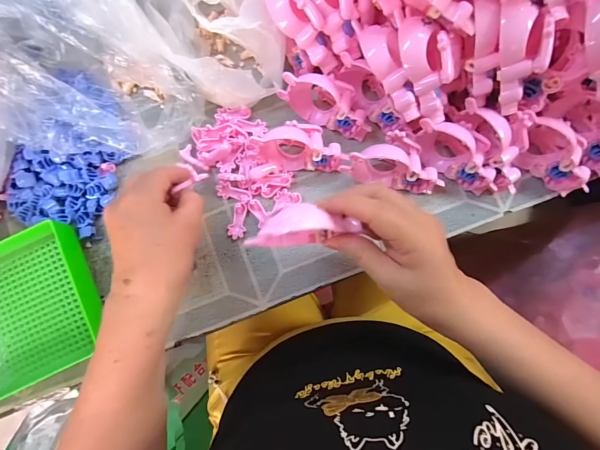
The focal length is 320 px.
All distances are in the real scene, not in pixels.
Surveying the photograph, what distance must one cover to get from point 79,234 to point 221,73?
0.23m

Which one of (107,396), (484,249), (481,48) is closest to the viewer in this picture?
(107,396)

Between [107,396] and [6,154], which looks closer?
[107,396]

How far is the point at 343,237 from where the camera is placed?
25.9 centimetres

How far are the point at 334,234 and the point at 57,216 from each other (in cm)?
30.5

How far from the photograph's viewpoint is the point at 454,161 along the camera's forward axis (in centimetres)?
33.5

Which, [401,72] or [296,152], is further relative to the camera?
[296,152]

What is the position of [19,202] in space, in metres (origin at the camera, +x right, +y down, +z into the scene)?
(-0.312, -0.026, 0.356)

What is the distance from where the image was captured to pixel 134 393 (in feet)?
0.81

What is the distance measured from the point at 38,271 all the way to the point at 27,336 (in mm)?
70

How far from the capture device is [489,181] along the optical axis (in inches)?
12.40

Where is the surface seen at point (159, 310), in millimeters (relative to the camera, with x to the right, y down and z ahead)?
(-112, 68, 254)

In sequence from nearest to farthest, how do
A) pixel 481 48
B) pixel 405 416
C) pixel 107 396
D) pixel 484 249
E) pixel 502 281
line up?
pixel 405 416
pixel 107 396
pixel 481 48
pixel 502 281
pixel 484 249

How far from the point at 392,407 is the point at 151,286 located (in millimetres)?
192

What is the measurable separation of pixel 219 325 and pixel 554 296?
1.425ft

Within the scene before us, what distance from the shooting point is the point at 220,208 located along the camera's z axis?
35.8cm

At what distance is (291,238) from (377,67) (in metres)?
0.17

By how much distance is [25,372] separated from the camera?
33.9 cm

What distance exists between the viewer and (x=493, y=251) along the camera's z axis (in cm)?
59.9

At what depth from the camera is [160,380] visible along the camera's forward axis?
279 millimetres

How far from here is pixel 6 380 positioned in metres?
0.34

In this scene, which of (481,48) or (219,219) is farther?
(219,219)

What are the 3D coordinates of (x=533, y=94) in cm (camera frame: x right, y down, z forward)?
(21.7, -12.2, 29.7)
